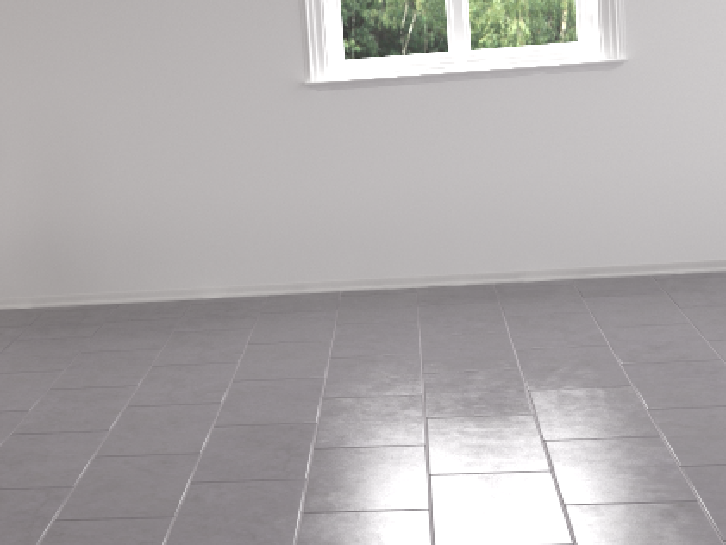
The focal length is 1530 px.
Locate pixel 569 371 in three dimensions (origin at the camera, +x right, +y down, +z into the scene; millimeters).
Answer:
(628, 301, 4845)

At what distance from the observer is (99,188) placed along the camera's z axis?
6.21 metres

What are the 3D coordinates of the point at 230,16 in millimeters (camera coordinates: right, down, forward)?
(-528, -1025, 6067)

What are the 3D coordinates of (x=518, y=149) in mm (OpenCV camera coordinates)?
(607, -490, 6146)

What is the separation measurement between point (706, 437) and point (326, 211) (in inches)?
95.0

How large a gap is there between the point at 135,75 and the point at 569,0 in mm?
1772

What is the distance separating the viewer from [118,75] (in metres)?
6.12

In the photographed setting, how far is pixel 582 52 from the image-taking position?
625 cm

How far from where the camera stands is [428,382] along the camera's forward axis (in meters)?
4.81

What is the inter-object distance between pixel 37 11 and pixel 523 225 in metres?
2.14

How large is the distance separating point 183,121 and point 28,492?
2.52 meters

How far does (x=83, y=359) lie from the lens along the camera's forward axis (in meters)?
5.35

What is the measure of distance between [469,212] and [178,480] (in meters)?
2.52

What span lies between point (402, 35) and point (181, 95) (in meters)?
0.94

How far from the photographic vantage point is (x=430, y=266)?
624 centimetres

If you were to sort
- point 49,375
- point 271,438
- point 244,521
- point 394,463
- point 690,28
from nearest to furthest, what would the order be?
point 244,521 → point 394,463 → point 271,438 → point 49,375 → point 690,28

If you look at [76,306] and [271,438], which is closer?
[271,438]

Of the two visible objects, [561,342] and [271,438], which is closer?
[271,438]

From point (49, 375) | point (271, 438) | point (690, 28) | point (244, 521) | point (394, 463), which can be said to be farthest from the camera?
point (690, 28)

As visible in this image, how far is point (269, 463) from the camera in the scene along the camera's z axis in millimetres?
4083

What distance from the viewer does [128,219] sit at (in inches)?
245

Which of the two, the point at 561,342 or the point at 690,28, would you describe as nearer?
the point at 561,342

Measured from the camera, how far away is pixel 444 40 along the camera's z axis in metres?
6.28
